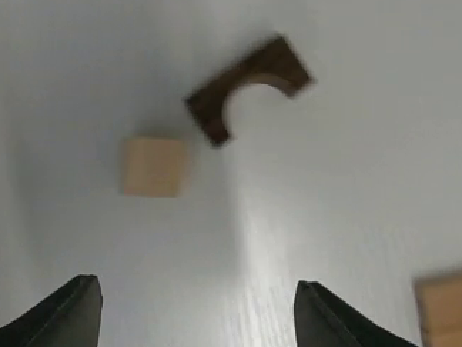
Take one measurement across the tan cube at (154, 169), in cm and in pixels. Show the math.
Physical span: about 3.1 cm
Endpoints: (153, 197), (157, 136)
Apparent span = sqrt((157 - 153)^2 + (197 - 136)^2) = 61 px
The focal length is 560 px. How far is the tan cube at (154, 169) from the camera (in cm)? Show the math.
Depth = focal length * physical span / apparent span = 560 * 3.1 / 61 = 28.5 cm
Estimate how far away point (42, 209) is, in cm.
31.0
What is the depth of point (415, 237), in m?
0.316
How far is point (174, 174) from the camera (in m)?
0.289
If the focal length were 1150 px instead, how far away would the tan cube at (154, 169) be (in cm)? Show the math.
Depth = focal length * physical span / apparent span = 1150 * 3.1 / 61 = 58.4 cm
